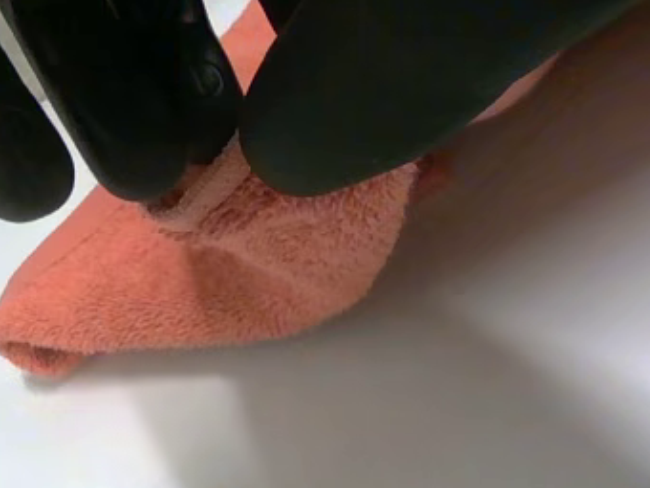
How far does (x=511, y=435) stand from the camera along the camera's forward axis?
0.17 meters

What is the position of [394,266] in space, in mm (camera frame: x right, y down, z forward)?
(20, 7, 227)

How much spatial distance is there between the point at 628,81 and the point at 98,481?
200 millimetres

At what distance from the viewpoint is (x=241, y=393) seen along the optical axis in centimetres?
22.3

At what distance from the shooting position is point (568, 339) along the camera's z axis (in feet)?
0.58

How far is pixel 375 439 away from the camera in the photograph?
18.5 cm

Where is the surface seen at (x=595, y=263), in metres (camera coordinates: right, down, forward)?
(0.063, 0.004, 0.189)

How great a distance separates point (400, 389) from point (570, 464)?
47mm

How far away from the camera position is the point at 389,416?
188 millimetres

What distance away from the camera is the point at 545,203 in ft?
0.70

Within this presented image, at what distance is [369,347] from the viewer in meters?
0.21

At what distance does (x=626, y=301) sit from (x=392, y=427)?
59 mm

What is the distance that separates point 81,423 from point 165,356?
38 millimetres

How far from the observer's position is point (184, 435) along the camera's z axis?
22.3 centimetres

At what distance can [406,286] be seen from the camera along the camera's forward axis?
0.22 meters

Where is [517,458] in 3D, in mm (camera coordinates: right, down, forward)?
(39, 44, 162)
